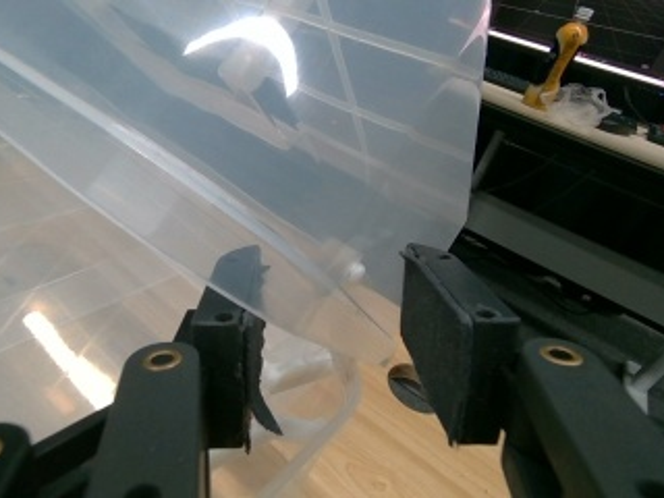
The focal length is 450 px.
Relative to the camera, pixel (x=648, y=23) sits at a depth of 1.2 m.
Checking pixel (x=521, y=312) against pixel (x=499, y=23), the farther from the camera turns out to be pixel (x=521, y=312).
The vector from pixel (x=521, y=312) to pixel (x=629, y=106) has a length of 0.8 m.
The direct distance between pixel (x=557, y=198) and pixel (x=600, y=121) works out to 0.6 m.
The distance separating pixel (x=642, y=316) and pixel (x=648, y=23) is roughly 0.9 m.
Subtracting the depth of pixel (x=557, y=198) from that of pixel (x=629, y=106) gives -0.4 m.
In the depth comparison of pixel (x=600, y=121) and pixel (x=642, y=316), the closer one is pixel (x=600, y=121).
